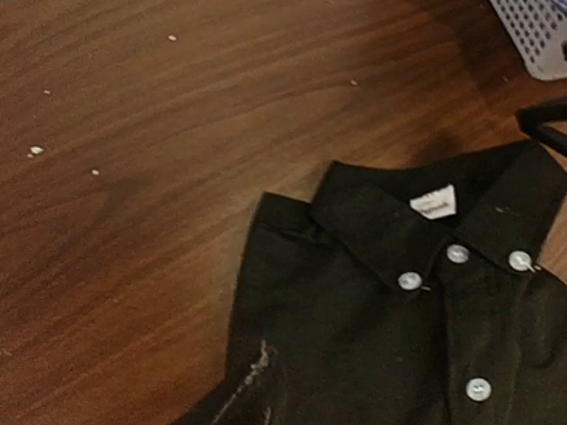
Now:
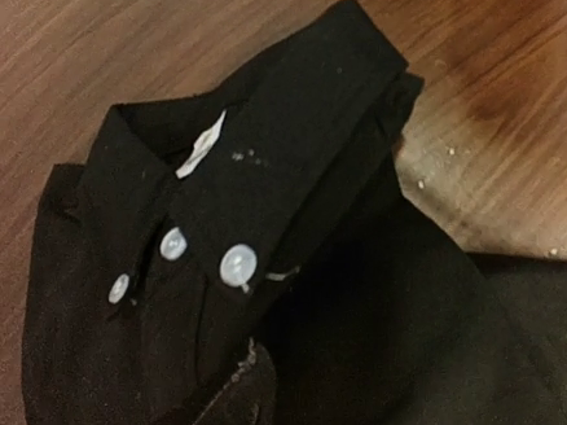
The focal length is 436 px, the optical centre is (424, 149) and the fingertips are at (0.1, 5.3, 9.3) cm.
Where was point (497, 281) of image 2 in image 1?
out of view
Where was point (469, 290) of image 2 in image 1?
out of view
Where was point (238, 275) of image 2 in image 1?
[522, 265]
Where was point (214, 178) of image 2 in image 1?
[485, 220]
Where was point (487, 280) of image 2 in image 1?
out of view
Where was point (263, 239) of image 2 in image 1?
[532, 249]
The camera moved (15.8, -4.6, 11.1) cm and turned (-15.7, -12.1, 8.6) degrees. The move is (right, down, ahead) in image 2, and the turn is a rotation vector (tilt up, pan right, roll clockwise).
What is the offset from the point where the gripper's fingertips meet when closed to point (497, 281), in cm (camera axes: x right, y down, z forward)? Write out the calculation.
In image 1: out of view, so can't triangulate
Depth by eye ≈ 17.2 cm
Right of the camera ≈ 3.0 cm
Down from the camera ≈ 5.4 cm
Offset = (right, down, depth) − fingertips = (3.0, 5.4, 17.2) − (0.1, 5.3, 9.3) = (2.9, 0.1, 7.9) cm
Between the fingers? no
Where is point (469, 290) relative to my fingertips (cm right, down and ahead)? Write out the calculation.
In image 1: out of view, so can't triangulate
Depth by eye ≈ 16.6 cm
Right of the camera ≈ 1.8 cm
Down from the camera ≈ 5.6 cm
Offset = (right, down, depth) − fingertips = (1.8, 5.6, 16.6) − (0.1, 5.3, 9.3) = (1.7, 0.3, 7.3) cm
Between the fingers? no
